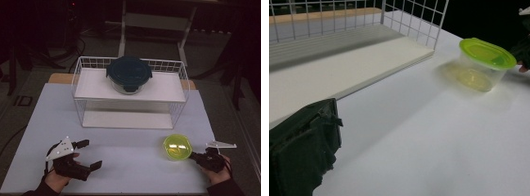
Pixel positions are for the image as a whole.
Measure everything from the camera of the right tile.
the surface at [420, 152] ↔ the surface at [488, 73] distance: 8.1 inches
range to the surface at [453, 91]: 13.4 inches
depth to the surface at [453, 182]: 8.1 inches
